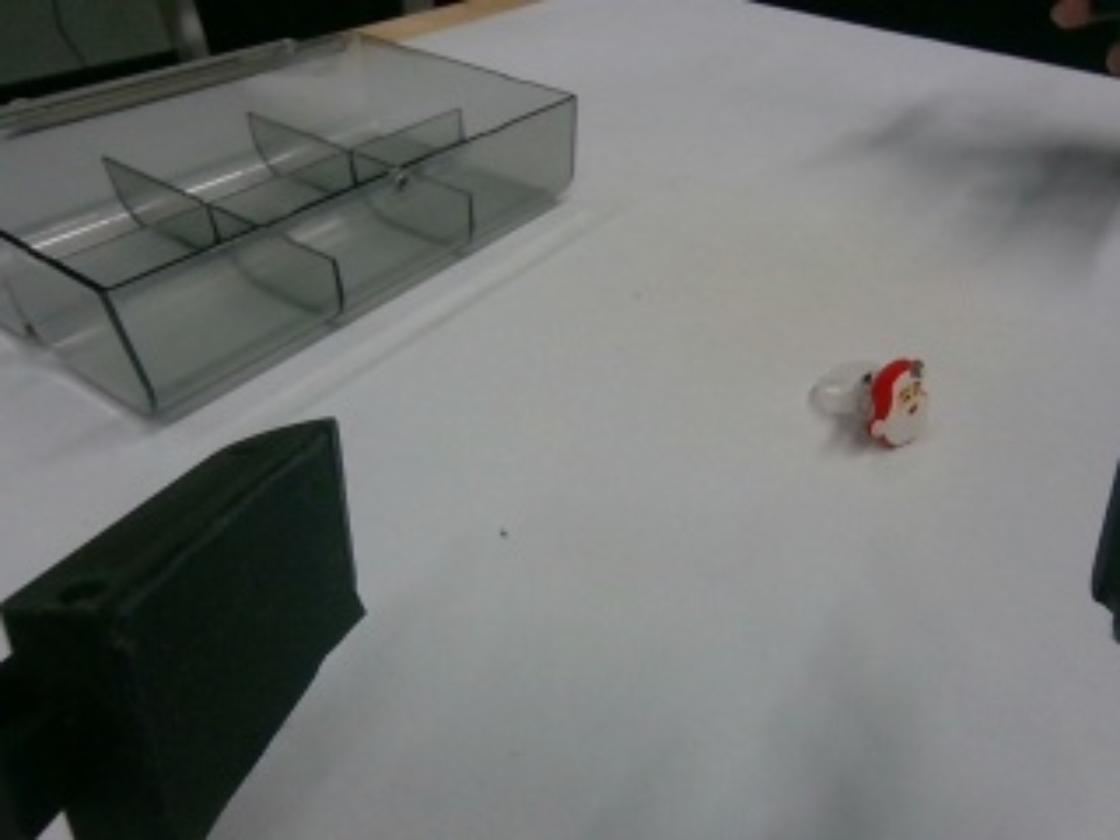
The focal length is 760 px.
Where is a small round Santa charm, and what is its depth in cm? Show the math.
Pixel: (869, 393)
Edge pixels: (813, 402), (925, 402)
Span in pixels = 925 - 813 = 112 px
Physical span: about 3.3 cm
Depth = focal length * physical span / span in pixels = 760 * 3.3 / 112 = 22.4 cm
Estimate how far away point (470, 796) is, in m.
0.140
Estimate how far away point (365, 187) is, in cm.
22.4
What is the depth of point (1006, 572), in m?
0.189
